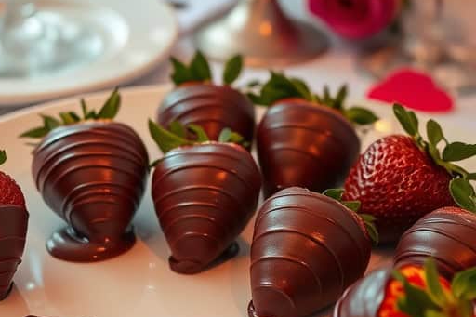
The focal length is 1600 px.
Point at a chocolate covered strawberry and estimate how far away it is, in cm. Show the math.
Pixel: (90, 179)
Endpoints: (83, 99), (96, 259)
Apparent size = √((96 − 83)² + (259 − 99)²) = 161 px
Actual size ≈ 5.9 cm
Depth = focal length × actual size ÷ apparent size = 1600 × 5.9 ÷ 161 = 58.6 cm
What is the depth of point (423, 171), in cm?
57.6
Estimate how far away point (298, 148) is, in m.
0.600
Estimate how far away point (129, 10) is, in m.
0.777
